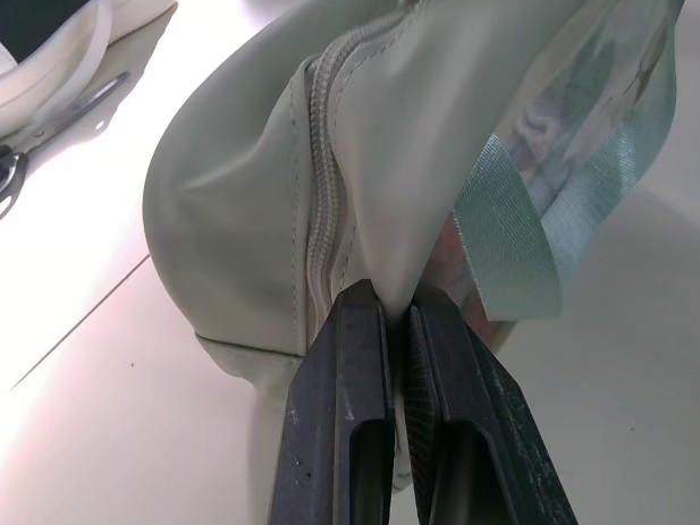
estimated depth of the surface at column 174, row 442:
20.6 cm
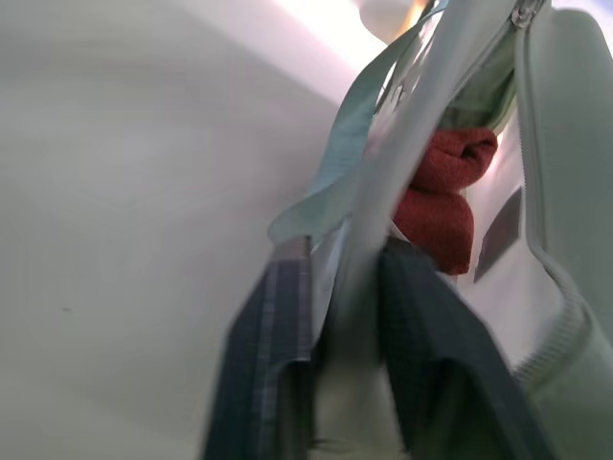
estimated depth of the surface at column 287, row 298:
6.6 cm
